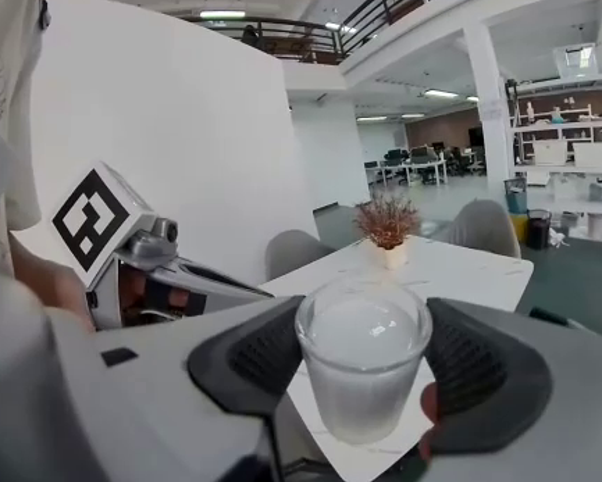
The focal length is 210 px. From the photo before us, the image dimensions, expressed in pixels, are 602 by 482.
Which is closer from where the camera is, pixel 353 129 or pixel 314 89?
pixel 314 89

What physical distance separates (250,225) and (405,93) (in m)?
4.595

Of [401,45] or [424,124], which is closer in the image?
[401,45]

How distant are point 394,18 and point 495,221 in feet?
10.975

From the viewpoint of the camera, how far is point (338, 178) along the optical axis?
15.620 ft

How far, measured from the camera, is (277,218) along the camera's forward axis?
1575 mm

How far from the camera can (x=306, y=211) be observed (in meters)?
1.687

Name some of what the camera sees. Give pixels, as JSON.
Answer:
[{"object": "frosted glass cup", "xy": [363, 357]}]

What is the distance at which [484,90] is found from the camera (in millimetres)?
1199

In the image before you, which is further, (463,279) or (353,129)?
(353,129)

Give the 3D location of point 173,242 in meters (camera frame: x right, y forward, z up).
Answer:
(-0.123, 0.201, -0.005)

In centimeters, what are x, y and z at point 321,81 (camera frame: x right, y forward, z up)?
(21.3, 293.3, 267.6)

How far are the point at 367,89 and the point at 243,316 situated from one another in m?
4.565

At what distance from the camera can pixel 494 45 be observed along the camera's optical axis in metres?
1.384

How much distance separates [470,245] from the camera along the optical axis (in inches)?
35.28

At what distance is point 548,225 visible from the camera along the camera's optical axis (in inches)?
41.10

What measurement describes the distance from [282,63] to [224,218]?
2903 mm

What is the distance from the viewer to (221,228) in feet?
4.599
